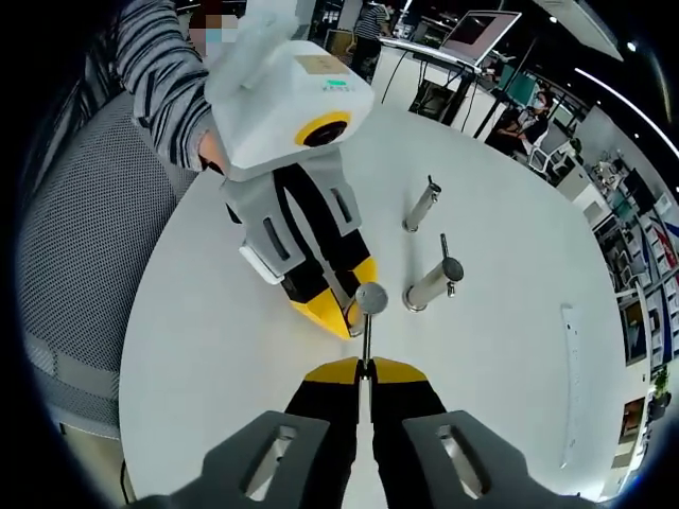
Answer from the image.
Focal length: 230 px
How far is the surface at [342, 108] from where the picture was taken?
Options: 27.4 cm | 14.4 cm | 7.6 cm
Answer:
7.6 cm
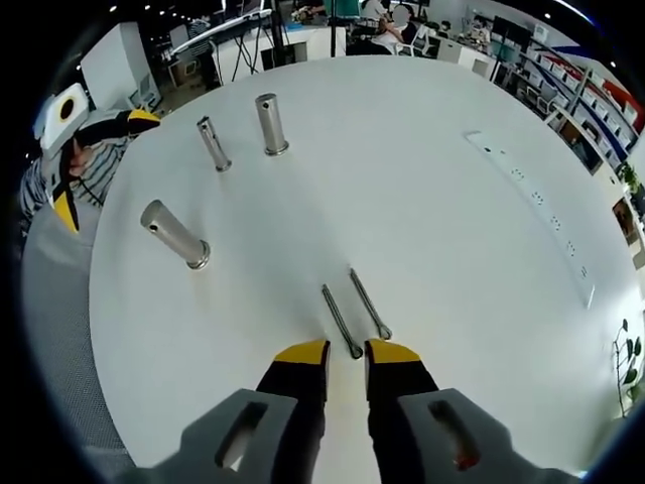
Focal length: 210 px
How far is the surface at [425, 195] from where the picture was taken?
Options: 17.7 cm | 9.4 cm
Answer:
17.7 cm
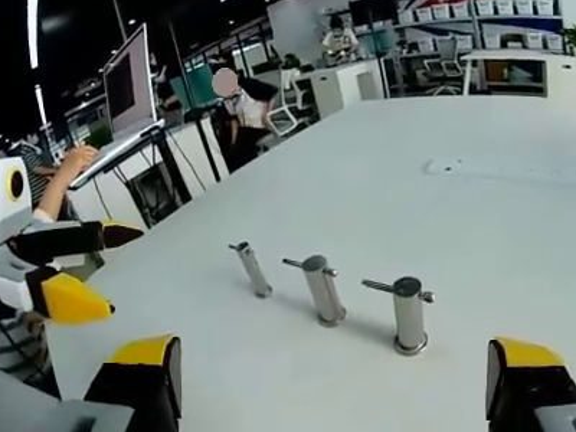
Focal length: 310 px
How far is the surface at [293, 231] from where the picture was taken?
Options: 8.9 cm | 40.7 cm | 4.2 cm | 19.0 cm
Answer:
40.7 cm
